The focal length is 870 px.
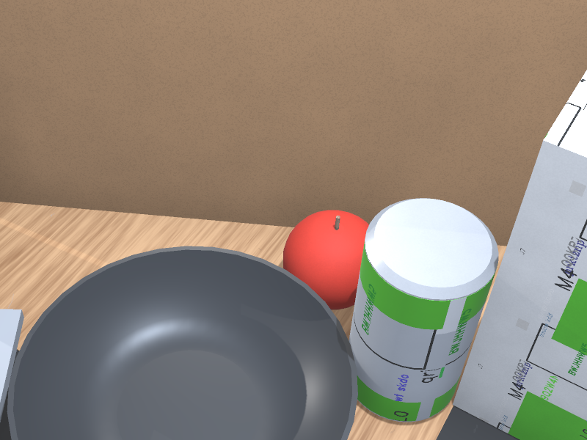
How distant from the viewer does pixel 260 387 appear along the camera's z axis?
50.1 cm

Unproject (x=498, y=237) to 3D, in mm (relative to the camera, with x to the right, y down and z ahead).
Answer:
(138, 12, 583)

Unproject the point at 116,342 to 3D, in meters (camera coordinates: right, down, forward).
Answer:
(-0.104, 0.072, 0.511)

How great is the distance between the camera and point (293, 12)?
1.529 ft

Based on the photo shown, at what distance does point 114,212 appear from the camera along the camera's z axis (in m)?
0.594

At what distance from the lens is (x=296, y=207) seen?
0.578 m

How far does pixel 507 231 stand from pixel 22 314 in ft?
1.036

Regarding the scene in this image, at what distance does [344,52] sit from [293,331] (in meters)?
0.164

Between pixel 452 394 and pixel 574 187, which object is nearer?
pixel 574 187

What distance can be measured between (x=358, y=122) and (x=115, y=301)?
0.180m

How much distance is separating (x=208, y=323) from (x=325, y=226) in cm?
9.3

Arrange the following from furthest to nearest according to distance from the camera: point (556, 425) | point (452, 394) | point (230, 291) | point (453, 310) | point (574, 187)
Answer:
point (230, 291), point (452, 394), point (556, 425), point (453, 310), point (574, 187)

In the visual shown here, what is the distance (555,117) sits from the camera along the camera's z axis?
0.504 metres

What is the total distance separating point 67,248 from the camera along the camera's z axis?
57.0 centimetres

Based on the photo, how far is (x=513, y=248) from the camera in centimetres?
39.8

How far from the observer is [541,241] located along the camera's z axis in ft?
1.267

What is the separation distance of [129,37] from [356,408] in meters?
0.247

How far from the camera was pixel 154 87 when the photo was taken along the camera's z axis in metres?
0.512

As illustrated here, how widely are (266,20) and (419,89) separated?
9.6 cm

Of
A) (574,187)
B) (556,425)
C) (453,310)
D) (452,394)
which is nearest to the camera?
(574,187)

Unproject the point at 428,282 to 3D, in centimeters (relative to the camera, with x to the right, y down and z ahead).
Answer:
(6.3, 2.9, 40.8)

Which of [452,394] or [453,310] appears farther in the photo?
[452,394]
